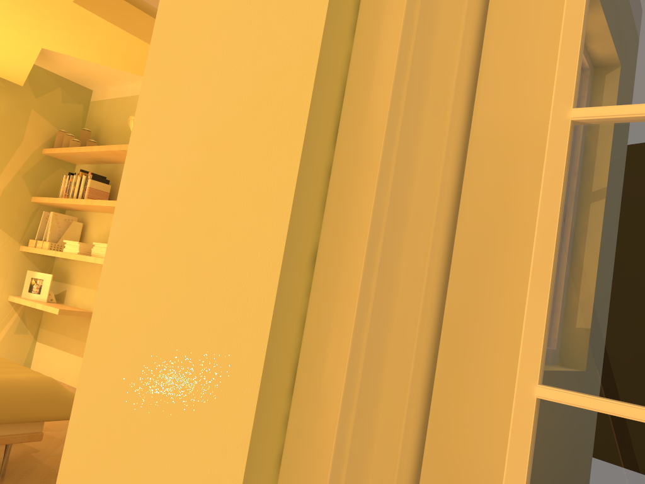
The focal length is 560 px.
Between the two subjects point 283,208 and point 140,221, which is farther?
point 140,221

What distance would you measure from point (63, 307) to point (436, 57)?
4.08 m

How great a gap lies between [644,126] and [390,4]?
33cm

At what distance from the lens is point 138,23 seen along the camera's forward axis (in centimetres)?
299

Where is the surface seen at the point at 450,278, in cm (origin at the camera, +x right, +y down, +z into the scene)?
(16, 5, 71)

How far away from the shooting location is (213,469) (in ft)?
2.07

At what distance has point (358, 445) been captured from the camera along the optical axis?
648 mm

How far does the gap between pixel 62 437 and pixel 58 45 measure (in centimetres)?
222

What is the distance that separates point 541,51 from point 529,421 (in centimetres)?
45

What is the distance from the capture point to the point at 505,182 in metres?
0.69

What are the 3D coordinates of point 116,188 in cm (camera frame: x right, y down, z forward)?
(-160, -41, 435)

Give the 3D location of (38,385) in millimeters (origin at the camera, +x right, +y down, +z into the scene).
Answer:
(-1149, 580, 2261)

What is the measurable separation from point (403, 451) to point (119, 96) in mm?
4514

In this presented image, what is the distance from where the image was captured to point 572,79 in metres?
0.68

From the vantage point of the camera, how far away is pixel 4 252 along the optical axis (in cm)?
435

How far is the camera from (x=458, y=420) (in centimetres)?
67

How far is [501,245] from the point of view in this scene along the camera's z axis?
680mm

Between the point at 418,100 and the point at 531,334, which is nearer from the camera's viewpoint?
the point at 531,334

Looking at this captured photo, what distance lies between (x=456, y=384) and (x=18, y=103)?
4.63m

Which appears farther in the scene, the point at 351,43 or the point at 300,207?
the point at 351,43

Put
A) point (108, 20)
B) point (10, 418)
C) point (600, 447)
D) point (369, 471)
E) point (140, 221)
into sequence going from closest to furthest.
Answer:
point (600, 447)
point (369, 471)
point (140, 221)
point (10, 418)
point (108, 20)

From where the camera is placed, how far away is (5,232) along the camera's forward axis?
4.34 meters

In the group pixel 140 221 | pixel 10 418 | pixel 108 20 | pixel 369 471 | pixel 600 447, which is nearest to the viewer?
pixel 600 447
